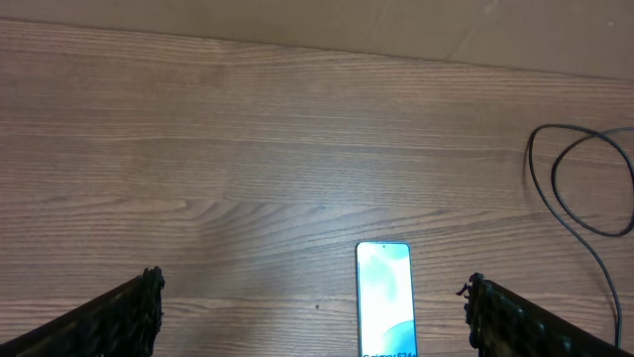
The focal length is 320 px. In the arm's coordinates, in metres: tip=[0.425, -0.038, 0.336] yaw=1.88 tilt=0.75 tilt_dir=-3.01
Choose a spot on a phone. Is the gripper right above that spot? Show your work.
Phone: pixel (383, 262)
Going straight down, the gripper lands at: (273, 276)
Offset right in the image ≈ 0.148 m
Offset up in the image ≈ 0.020 m
Image right, in the arm's axes = (cos(yaw), sin(yaw)) = (cos(1.88), sin(1.88)) = (-0.304, 0.953)
Image up, in the arm's axes = (-sin(yaw), cos(yaw)) = (-0.953, -0.304)
Move = offset right · image right + offset up · image up = 0.148 · (-0.304, 0.953) + 0.020 · (-0.953, -0.304) = (-0.064, 0.135) m
New position = tip + move = (0.425, -0.038) + (-0.064, 0.135) = (0.361, 0.097) m
Length of the move = √((-0.064)² + 0.135²) = 0.149 m
Lined up (within 0.02 m)? 0.149 ≥ 0.02, so no
